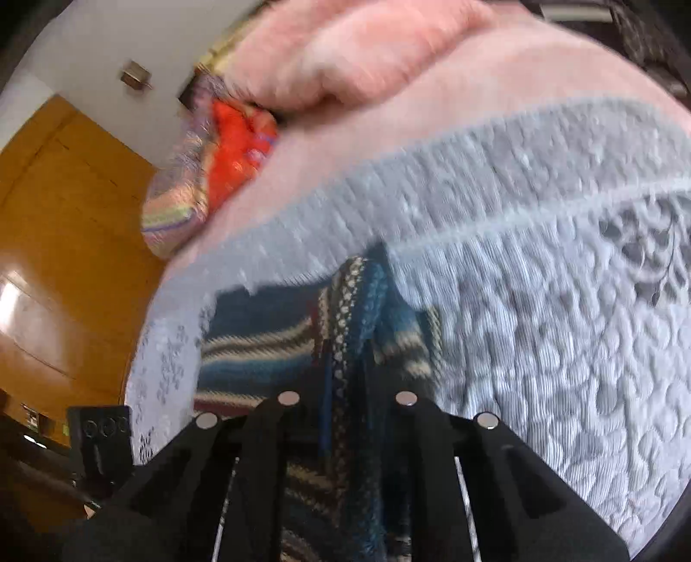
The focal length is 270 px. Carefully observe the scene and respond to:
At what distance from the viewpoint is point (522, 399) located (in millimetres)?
122

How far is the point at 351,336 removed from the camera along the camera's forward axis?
0.116 meters

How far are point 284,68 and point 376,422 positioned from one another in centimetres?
71.4

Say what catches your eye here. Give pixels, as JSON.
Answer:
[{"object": "pink blanket", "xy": [432, 56]}]

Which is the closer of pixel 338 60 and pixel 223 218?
pixel 338 60

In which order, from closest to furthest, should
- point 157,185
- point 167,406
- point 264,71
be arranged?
1. point 167,406
2. point 264,71
3. point 157,185

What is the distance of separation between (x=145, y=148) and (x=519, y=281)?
2.655m

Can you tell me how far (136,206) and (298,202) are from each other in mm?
2180

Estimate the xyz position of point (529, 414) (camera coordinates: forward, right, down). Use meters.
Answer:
(0.115, 0.109, 0.078)

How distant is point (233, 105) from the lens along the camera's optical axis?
0.609 metres

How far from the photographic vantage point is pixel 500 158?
20.0cm

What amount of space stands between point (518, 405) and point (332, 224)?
270 mm

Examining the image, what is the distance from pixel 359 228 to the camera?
0.921 feet

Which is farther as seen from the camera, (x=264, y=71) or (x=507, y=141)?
(x=264, y=71)

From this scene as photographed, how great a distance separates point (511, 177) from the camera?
0.186 metres

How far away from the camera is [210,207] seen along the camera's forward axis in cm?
66.0

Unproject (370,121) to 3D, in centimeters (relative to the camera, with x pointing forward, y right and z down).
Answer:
(38.4, 4.1, -27.1)

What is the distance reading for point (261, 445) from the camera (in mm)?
57
